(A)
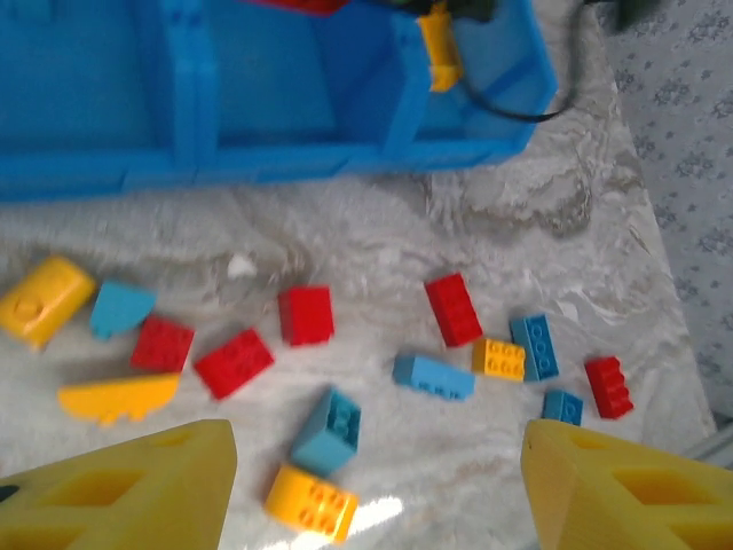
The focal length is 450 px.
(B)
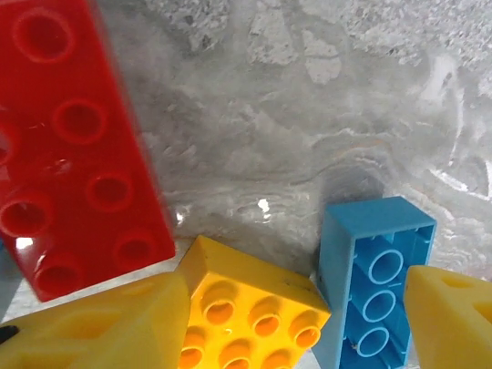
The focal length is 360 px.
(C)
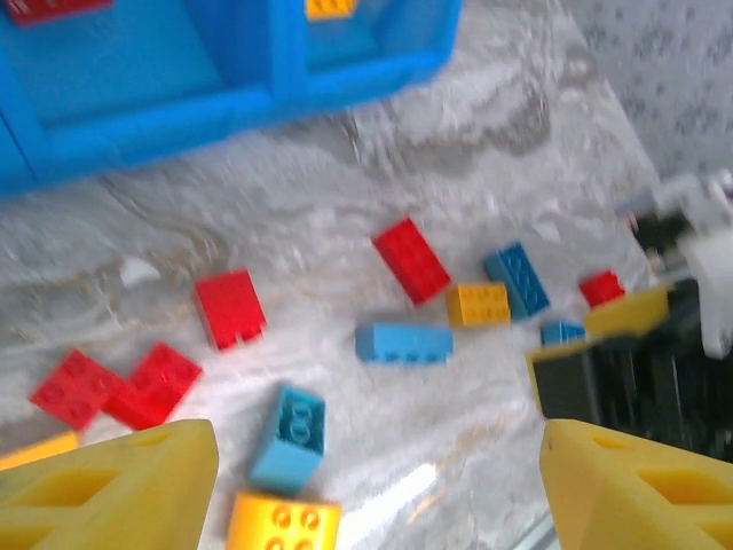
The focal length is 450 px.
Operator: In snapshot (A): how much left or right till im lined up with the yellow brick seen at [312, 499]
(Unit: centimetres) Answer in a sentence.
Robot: The side offset from the fingertips to the yellow brick seen at [312, 499] works out to 4 cm to the left.
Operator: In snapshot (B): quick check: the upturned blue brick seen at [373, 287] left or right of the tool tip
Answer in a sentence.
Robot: With respect to the fingers, the upturned blue brick seen at [373, 287] is located on the right.
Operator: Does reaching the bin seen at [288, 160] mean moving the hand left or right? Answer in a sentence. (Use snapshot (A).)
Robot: To reach the bin seen at [288, 160], the hand has to go left.
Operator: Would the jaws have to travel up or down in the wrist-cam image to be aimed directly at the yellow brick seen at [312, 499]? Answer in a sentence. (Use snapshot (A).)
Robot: As shown by the wrist cam, the gripper reaches the yellow brick seen at [312, 499] in aim by moving down.
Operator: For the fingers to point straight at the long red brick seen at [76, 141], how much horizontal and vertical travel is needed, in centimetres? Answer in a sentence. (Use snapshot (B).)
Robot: The end effector points straight at the long red brick seen at [76, 141] after shifting 4 cm to the left and 4 cm up.
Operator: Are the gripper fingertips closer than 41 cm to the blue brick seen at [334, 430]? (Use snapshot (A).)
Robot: yes
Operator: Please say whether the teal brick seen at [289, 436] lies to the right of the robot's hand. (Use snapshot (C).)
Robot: no
